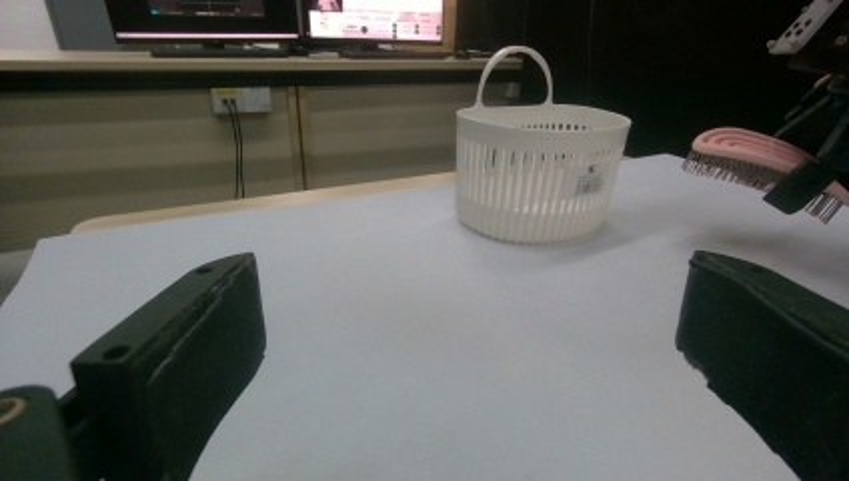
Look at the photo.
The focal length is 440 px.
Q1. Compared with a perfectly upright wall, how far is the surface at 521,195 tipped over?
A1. 1°

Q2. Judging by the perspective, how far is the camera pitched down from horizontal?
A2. 27°

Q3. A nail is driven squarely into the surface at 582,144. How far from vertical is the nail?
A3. 89°

